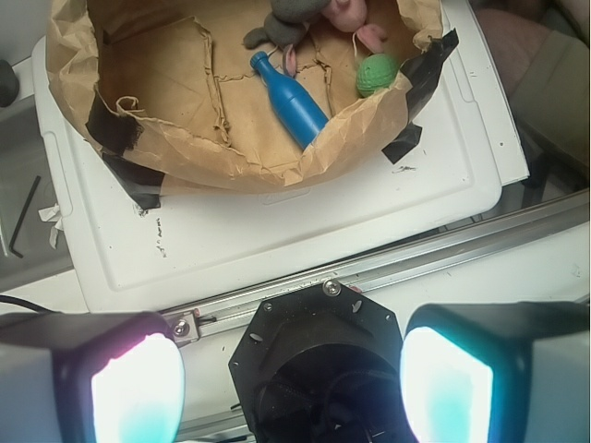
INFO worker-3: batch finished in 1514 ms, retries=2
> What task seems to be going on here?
The robot or hand-held gripper may be picking items out of a paper bag or putting them into it, though the photo doesn't show which.
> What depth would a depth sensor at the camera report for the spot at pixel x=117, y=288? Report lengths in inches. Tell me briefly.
From the lens, the spot at pixel x=117, y=288 is about 11.6 inches away.
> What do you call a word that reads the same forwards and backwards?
It is called a palindrome.
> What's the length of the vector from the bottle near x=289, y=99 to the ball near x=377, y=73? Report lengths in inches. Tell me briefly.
The estimated distance from the ball near x=377, y=73 to the bottle near x=289, y=99 is 3.1 inches.
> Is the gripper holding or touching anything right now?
No, nothing can be seen between its two fingers.
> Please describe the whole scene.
An open brown paper bag with black tape on it sits on a white plastic surface, with a blue bottle, a green ball and a grey and pink soft-looking item inside. Below it are a metal rail and a dark round opening with a black angular rim. Two glowing gripper fingers come in from the lower corners.
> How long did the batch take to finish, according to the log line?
The batch took 1514 ms to finish.
